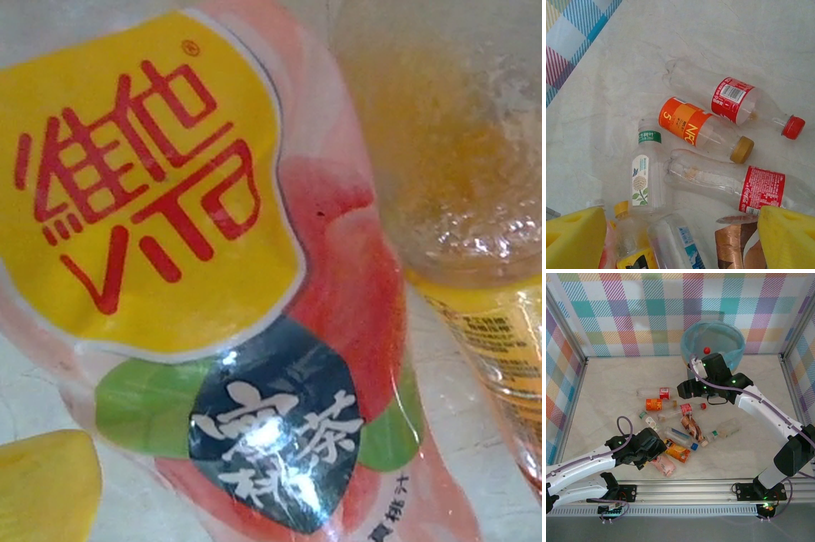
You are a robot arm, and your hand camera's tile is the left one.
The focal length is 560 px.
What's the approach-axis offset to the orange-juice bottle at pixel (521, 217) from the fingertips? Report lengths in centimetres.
2.8 cm
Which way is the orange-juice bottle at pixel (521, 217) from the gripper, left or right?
Right
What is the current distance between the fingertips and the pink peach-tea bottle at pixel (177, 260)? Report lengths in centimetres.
4.7 cm
